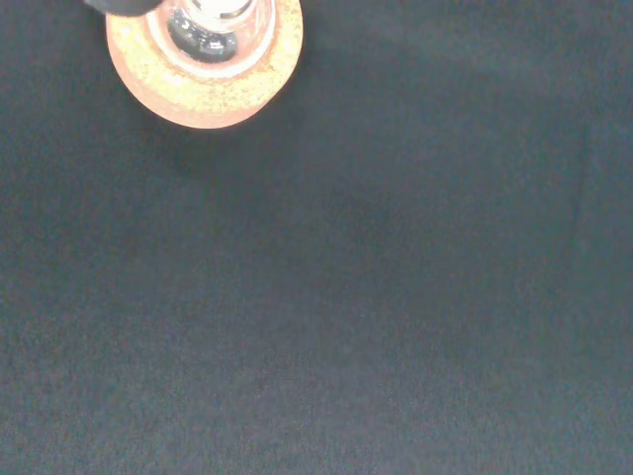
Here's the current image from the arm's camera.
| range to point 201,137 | 27.3 centimetres |
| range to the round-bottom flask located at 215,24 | 23.1 centimetres |
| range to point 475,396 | 31.3 centimetres |
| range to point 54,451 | 24.9 centimetres |
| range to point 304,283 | 28.6 centimetres |
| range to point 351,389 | 29.2 centimetres |
